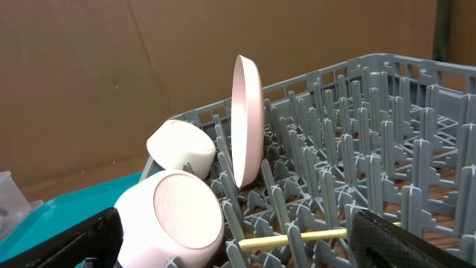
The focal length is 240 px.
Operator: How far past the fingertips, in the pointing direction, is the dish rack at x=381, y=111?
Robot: approx. 0.339 m
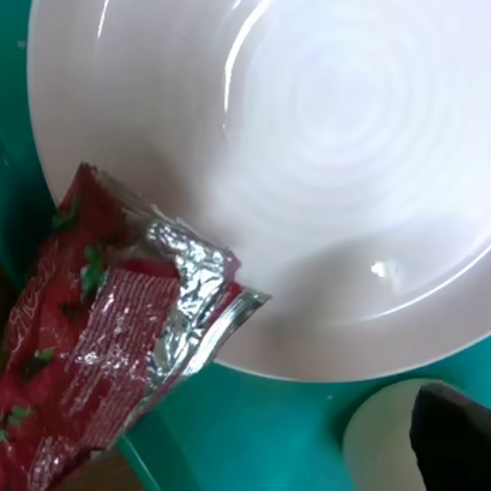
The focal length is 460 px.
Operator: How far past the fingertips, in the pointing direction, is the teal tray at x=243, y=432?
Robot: approx. 0.064 m
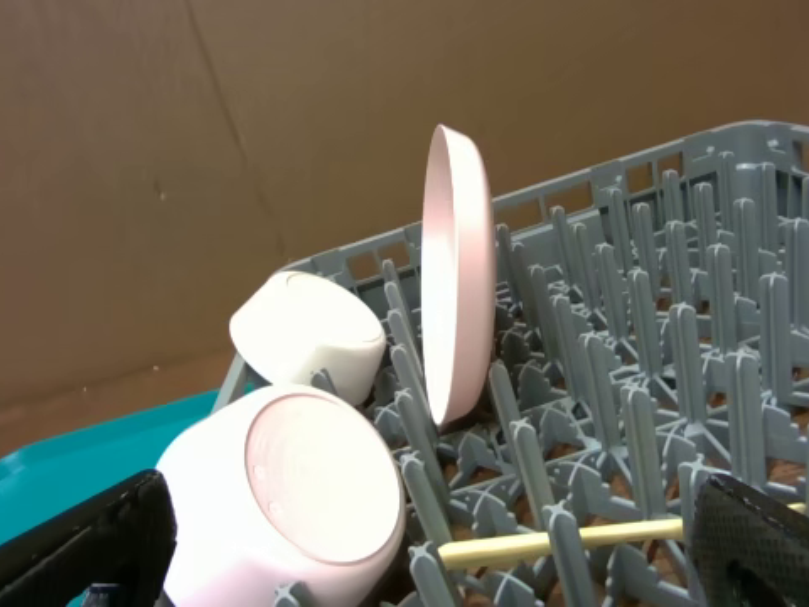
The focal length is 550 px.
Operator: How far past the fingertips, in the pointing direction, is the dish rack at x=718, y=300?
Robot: approx. 0.258 m
